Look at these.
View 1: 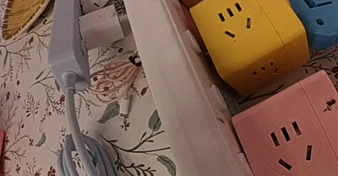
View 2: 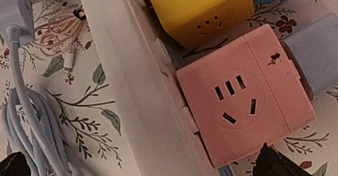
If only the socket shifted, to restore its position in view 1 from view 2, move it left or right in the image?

right

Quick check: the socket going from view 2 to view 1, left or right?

right

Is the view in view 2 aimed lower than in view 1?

yes

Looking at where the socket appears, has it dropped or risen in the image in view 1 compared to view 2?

dropped

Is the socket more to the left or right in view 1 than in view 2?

right

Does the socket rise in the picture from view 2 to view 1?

no

